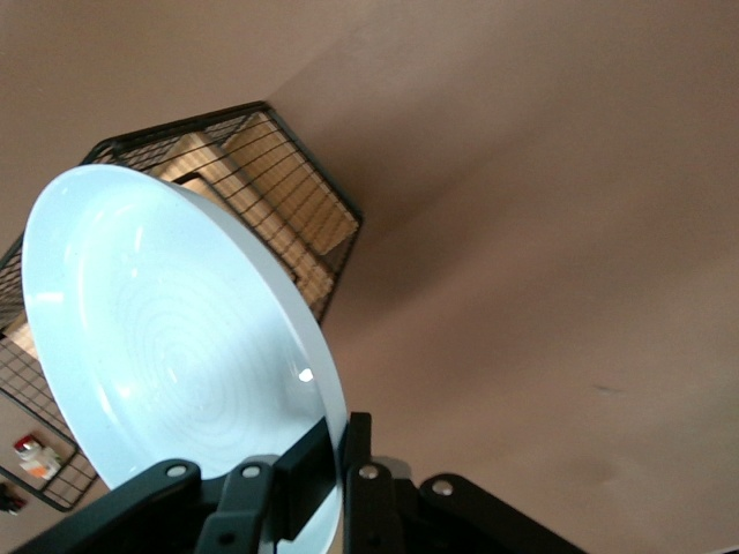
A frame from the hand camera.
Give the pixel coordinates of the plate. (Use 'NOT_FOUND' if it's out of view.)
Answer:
(173, 335)
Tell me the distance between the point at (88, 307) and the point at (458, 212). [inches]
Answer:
It comes to 14.2 inches.
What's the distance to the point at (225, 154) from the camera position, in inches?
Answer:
Maybe 13.0 inches.
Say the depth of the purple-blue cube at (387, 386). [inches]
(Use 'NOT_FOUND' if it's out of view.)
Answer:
NOT_FOUND
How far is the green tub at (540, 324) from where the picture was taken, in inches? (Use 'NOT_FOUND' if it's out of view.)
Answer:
NOT_FOUND
